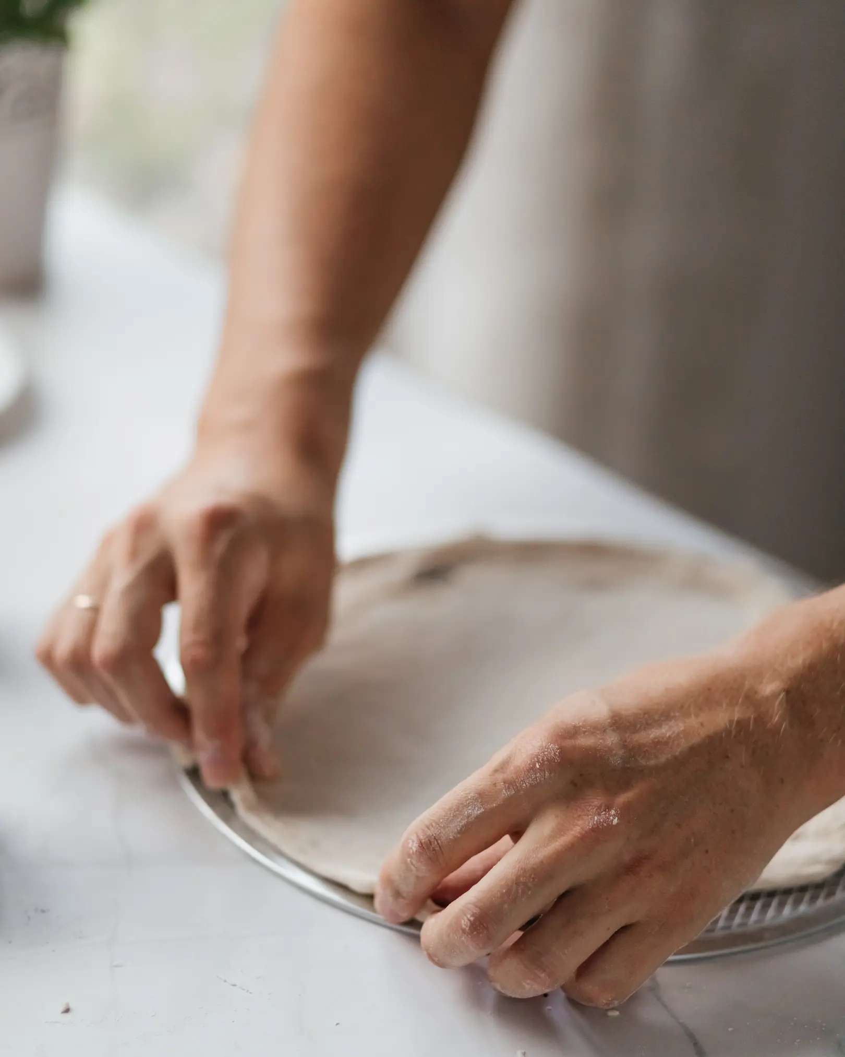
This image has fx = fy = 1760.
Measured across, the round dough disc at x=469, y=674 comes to 25.0 cm.
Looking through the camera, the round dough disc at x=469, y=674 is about 76.8 cm away.
